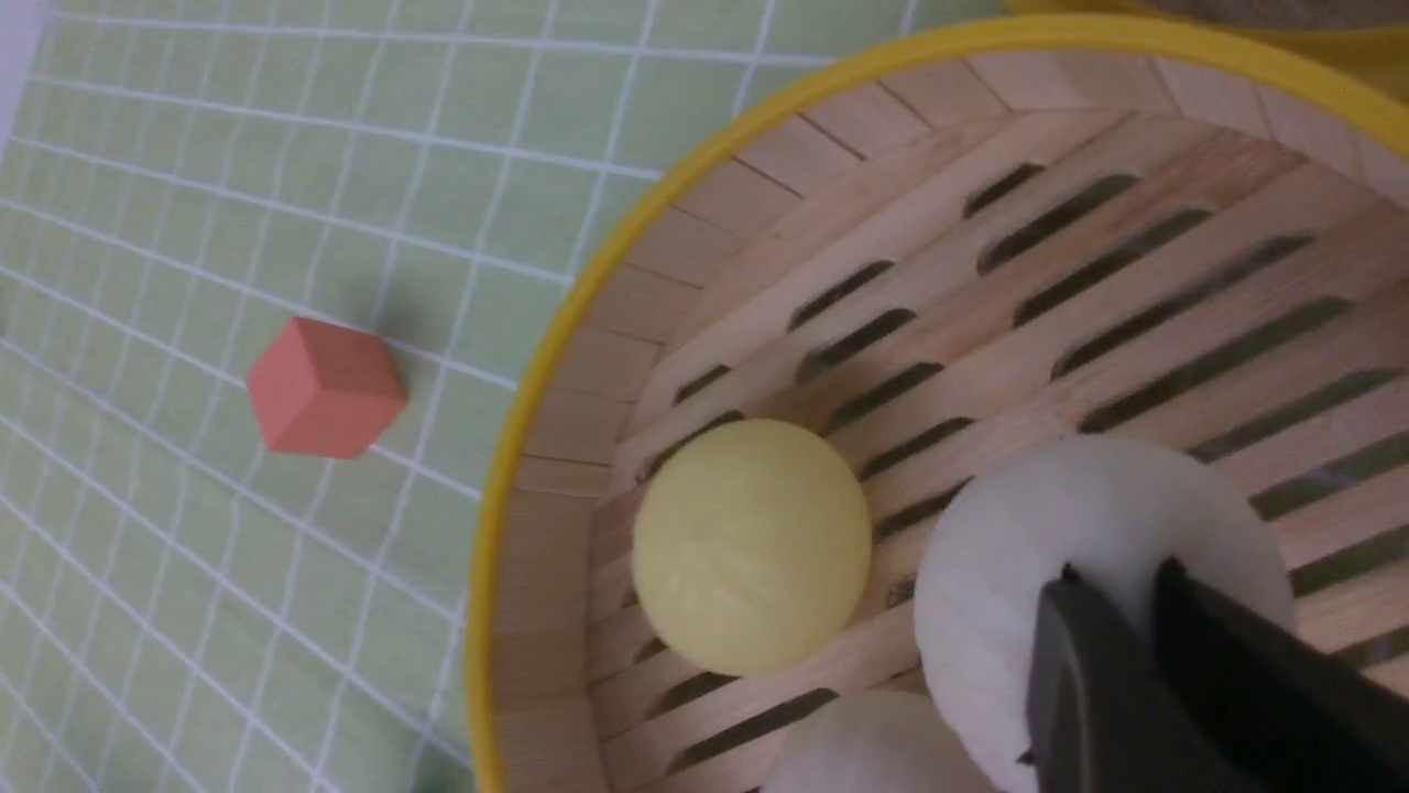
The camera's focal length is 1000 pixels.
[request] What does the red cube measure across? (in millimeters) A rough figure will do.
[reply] Just about 55 mm.
